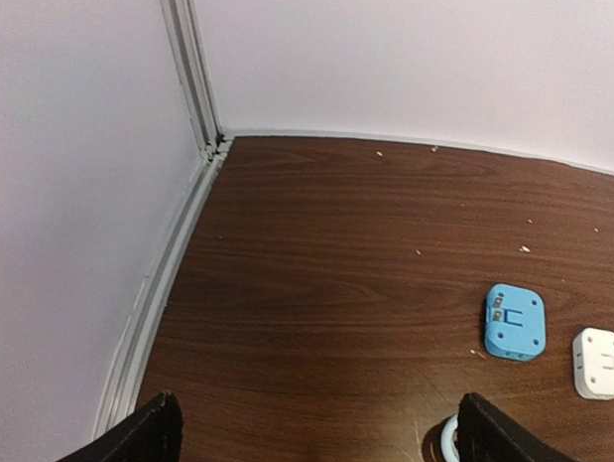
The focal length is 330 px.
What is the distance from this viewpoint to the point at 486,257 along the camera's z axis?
0.305 m

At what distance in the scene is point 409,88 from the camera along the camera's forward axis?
0.404 metres

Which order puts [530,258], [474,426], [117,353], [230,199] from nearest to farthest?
[474,426] → [117,353] → [530,258] → [230,199]

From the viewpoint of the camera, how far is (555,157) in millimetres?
418

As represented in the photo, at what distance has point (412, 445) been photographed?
201mm

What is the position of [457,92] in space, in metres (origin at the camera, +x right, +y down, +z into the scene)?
(0.201, -0.187, 0.393)

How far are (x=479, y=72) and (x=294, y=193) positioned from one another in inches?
11.51

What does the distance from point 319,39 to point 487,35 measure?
213mm

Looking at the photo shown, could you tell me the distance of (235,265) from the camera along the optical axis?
316 mm

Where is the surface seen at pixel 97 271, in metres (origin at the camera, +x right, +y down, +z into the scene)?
(-0.190, 0.035, 0.261)

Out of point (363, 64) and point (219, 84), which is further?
point (219, 84)

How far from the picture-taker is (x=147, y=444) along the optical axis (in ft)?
0.231

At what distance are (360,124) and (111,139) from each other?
0.324 m

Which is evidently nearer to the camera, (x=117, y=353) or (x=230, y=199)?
(x=117, y=353)

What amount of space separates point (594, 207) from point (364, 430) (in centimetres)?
42.5

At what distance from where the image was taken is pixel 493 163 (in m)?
0.405

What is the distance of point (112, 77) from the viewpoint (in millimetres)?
262

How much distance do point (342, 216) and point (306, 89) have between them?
0.197 metres

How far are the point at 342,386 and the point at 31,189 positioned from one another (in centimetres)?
27.6

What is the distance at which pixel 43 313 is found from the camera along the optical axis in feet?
0.629

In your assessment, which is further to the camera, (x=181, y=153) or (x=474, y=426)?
(x=181, y=153)

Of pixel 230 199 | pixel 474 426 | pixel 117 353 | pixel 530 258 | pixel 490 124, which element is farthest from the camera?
pixel 490 124

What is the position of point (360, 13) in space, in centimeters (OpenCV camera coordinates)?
(6.2, -26.2, 34.1)
